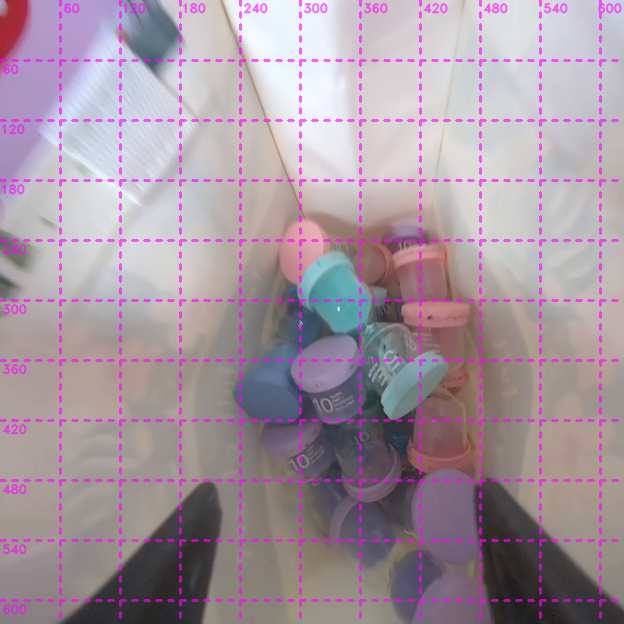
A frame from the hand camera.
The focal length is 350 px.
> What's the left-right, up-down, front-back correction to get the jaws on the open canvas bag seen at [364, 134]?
Right 1.0 cm, up 8.0 cm, forward 15.7 cm
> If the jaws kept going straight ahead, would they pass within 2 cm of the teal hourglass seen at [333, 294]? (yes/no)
Yes
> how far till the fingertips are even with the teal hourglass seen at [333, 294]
About 13.8 cm
